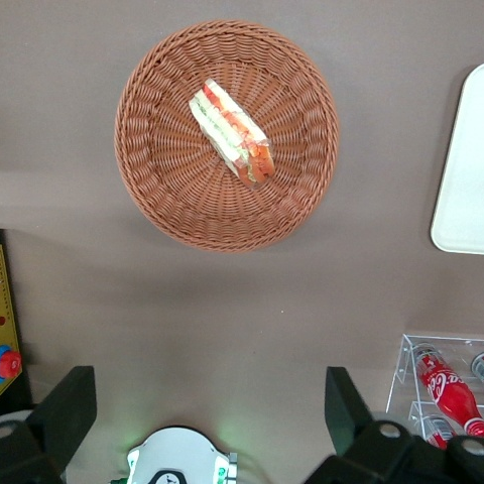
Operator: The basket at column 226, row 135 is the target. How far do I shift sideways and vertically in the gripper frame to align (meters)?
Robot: 0.005 m left; 0.132 m up
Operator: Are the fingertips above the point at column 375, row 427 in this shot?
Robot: yes
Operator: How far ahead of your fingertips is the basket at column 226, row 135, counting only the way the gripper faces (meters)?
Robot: 0.316 m
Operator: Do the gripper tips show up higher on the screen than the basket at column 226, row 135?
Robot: no
